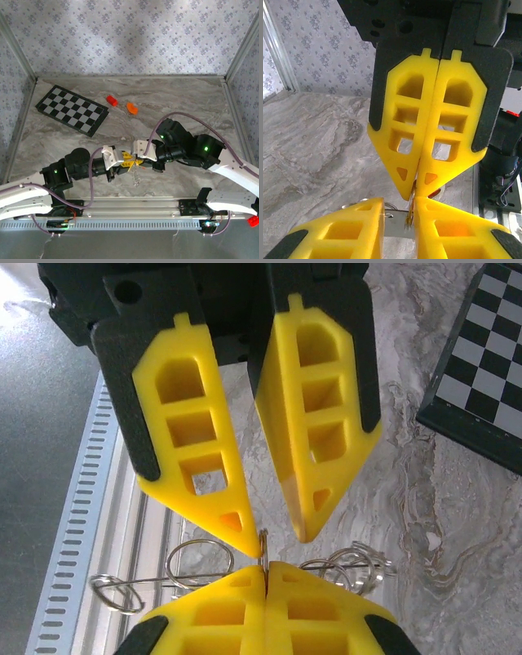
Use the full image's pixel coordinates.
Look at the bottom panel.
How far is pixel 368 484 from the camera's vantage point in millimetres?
393

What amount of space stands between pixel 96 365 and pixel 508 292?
0.63 metres

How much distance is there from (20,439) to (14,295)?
0.765 feet

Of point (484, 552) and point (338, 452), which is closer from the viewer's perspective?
point (338, 452)

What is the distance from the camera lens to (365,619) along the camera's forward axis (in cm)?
6.2

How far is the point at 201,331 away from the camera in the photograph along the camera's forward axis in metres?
0.08

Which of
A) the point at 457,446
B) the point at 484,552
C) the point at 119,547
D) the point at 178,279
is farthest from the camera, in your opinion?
the point at 457,446

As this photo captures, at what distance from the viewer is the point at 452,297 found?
0.54 metres

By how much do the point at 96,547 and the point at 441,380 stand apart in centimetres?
46.3

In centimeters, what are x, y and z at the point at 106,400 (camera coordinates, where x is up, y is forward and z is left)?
(7.4, 40.1, 19.7)

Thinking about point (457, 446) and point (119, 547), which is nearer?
point (119, 547)

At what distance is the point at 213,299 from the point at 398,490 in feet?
1.18

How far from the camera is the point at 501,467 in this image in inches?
16.59

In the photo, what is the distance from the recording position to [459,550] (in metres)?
0.37

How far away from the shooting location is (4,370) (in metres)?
0.40

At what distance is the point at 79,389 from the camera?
0.40m

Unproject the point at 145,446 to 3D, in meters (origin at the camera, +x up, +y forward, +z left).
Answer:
(0.003, 0.078, 0.028)
